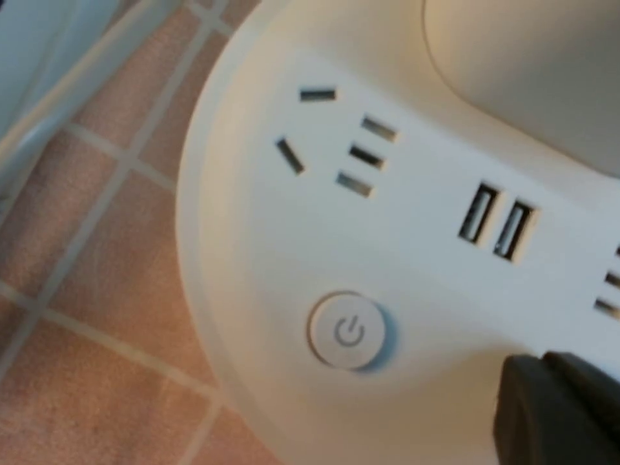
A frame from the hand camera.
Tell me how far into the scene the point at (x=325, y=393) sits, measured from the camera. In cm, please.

Looks like 11.7 cm.

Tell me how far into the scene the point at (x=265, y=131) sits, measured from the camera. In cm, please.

Looks like 11.6 cm.

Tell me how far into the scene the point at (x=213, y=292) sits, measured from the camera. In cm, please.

Looks like 11.6 cm.

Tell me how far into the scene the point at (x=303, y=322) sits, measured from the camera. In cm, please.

Looks like 11.6 cm.

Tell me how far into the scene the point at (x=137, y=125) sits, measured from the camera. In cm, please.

Looks like 13.8 cm.

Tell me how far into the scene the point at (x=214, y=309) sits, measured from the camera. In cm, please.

Looks like 11.6 cm.

